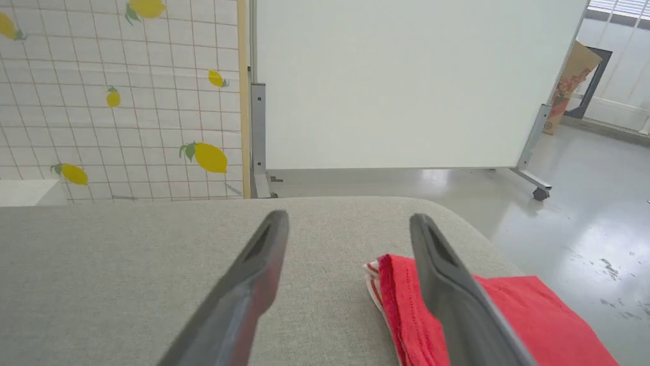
How distant is point (203, 256) from point (43, 196)? Give it in m. -> 0.712 m.
Point (203, 256): more than 0.7 m from the lens or not? -> No.
quick q: point (386, 275) farther from cam than point (43, 196)? -> No.
How far is point (386, 275) away from point (375, 137)? Give it in m. -> 0.969 m.
Is point (248, 29) nearer to the camera than point (486, 47), or the other way round? -> Point (248, 29).
distance from point (28, 127) to point (248, 29)? Give it in m. -> 0.577 m.
Estimate the camera's range to point (28, 127). Give it in m. -> 0.749 m.
how about point (375, 137), is it farther than 0.51 m from the camera -> Yes.
